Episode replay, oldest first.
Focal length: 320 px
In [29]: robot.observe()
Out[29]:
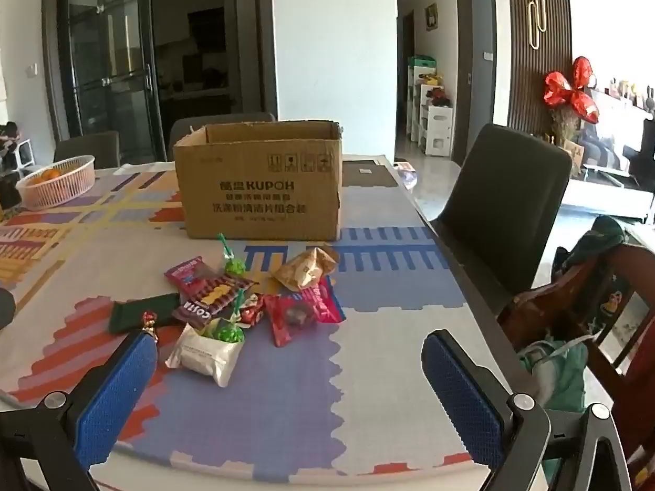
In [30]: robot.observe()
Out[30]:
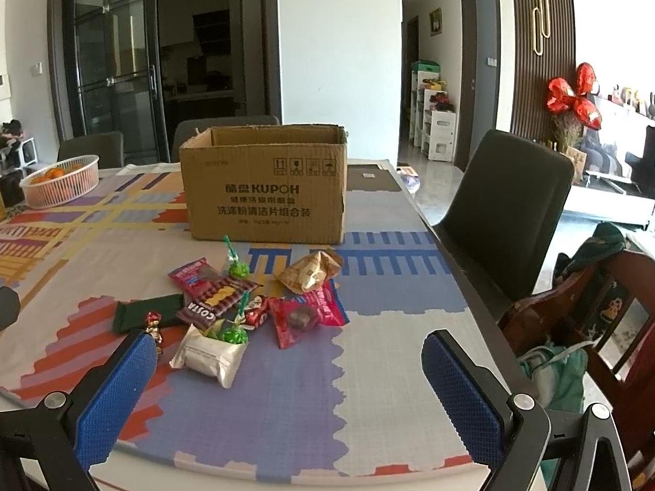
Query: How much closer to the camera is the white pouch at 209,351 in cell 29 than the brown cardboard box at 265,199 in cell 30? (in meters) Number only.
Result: 0.179
